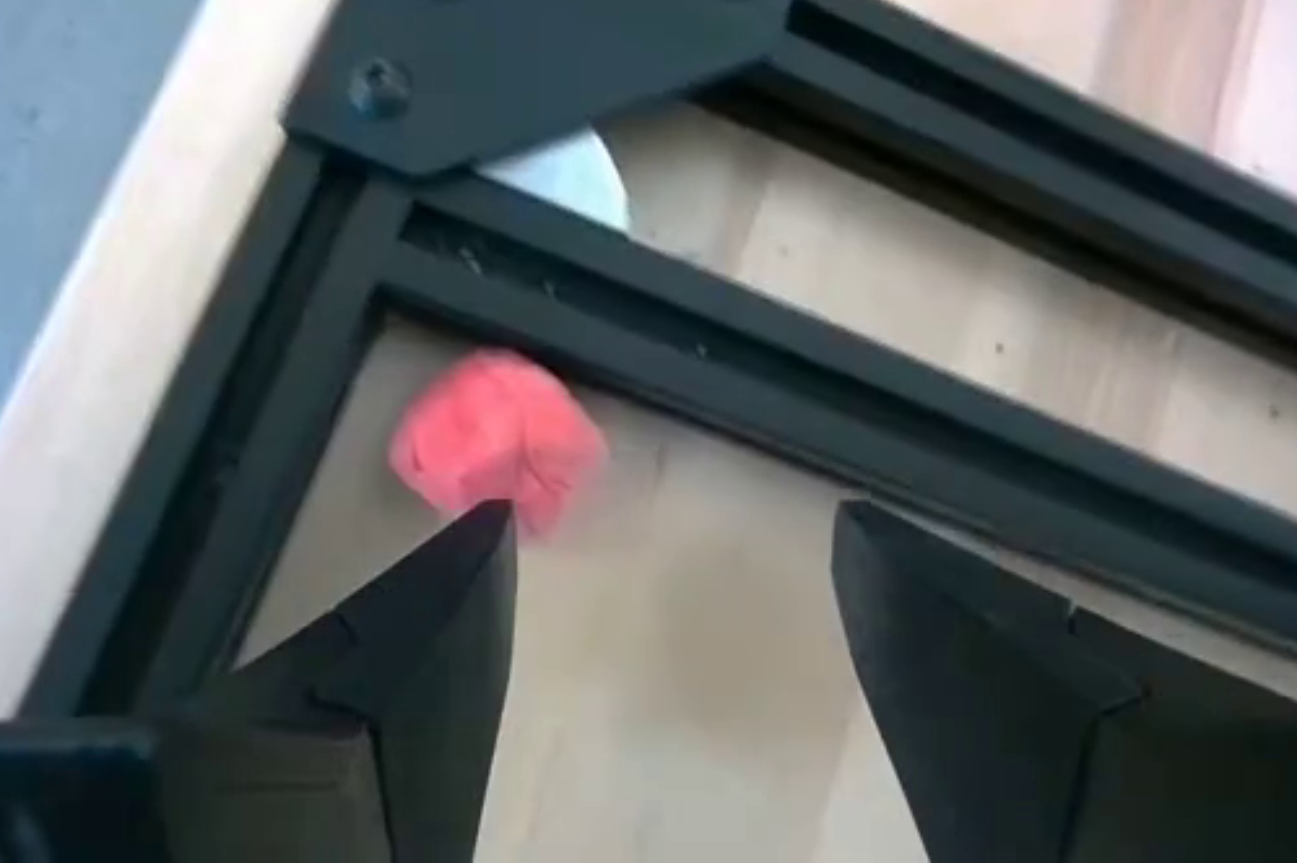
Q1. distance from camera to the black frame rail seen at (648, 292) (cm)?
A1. Approximately 12.5 centimetres

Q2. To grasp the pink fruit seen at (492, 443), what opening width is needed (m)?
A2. Approximately 0.027 metres

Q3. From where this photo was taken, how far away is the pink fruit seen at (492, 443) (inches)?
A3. Approximately 4.6 inches

